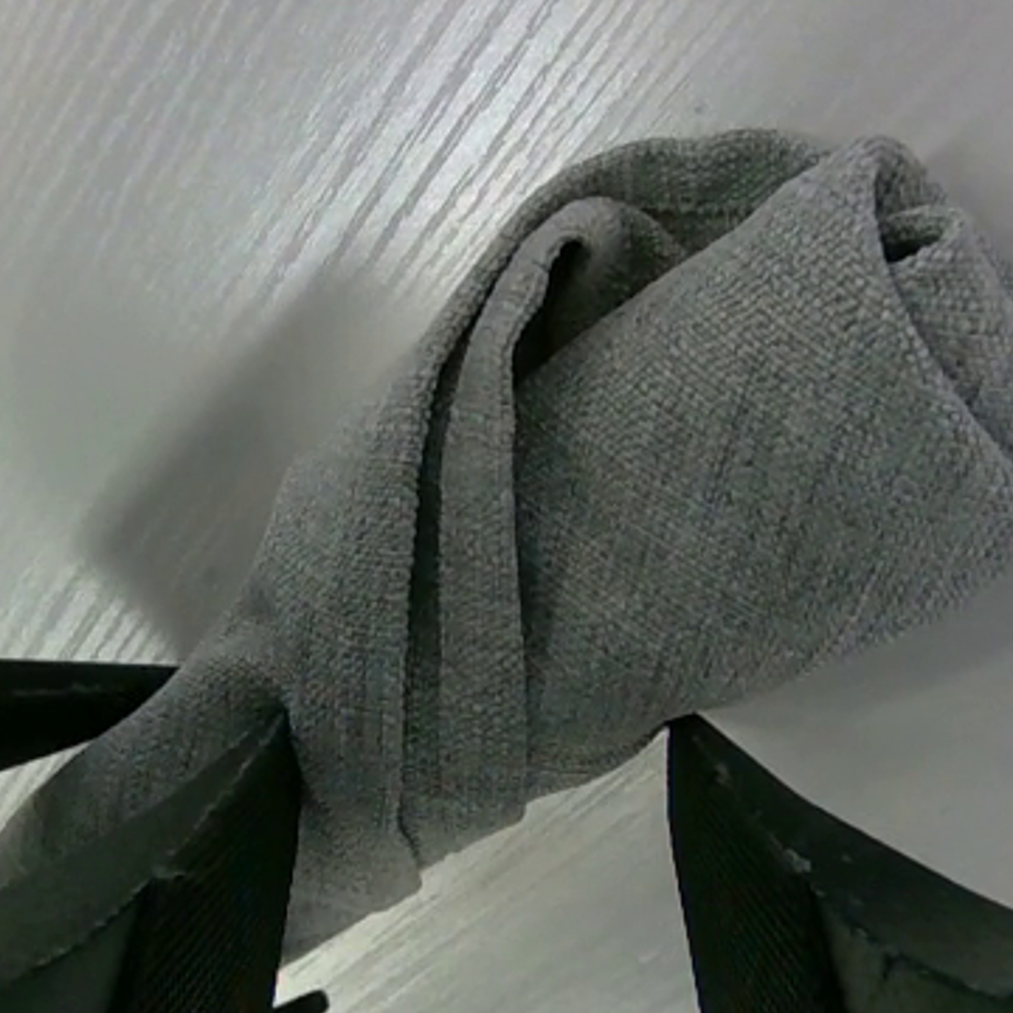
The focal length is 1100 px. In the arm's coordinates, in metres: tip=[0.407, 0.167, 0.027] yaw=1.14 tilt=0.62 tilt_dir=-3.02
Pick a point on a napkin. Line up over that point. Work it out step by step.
Napkin: at (727, 516)
Spot straight below the gripper: (481, 724)
Error right in the image ≈ 0.031 m
Error up in the image ≈ 0.035 m
Image right, in the arm's axes = (cos(yaw), sin(yaw)) = (cos(1.14), sin(1.14)) = (0.418, 0.909)
Image up, in the arm's axes = (-sin(yaw), cos(yaw)) = (-0.909, 0.418)
Move = error right · image right + error up · image up = 0.031 · (0.418, 0.909) + 0.035 · (-0.909, 0.418) = (-0.019, 0.043) m
New position = tip + move = (0.407, 0.167) + (-0.019, 0.043) = (0.388, 0.210) m
Length of the move = √((-0.019)² + 0.043²) = 0.047 m
Lined up to begin with (within 0.02 m)? 0.047 ≥ 0.02, so no
